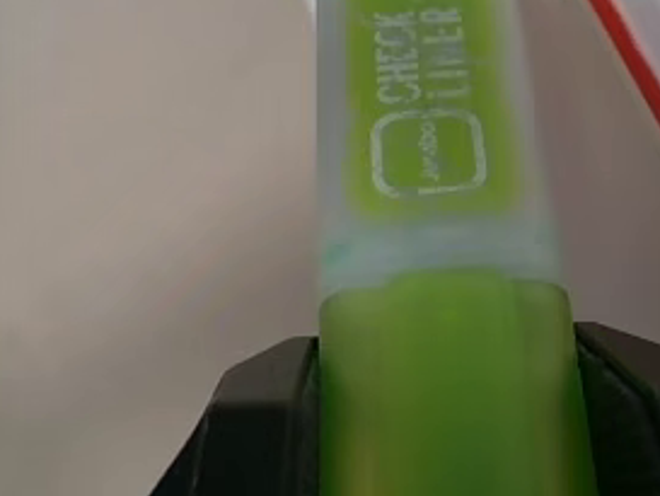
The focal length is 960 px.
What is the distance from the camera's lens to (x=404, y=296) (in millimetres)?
90

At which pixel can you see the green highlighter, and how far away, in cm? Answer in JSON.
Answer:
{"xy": [438, 308], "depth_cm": 8.8}

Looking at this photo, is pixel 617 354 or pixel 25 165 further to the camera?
pixel 25 165

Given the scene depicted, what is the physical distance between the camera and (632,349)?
0.08 metres

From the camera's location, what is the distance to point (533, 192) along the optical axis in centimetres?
9.5

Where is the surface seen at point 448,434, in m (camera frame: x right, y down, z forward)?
(0.010, 0.016, 0.081)

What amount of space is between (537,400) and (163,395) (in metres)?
0.07

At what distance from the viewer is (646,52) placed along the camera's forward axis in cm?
13.4

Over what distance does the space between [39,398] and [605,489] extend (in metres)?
0.10

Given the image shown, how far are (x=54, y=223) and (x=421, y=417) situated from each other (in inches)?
4.08

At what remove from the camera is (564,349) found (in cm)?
8.6

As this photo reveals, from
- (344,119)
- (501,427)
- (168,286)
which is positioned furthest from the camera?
(168,286)

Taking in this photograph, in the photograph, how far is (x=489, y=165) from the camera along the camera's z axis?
9.7 cm

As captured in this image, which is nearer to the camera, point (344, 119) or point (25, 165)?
point (344, 119)

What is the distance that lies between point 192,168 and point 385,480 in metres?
0.09

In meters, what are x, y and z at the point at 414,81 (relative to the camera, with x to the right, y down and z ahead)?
(0.009, -0.018, 0.104)

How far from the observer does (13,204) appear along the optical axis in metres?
0.17

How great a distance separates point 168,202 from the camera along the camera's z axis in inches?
6.35
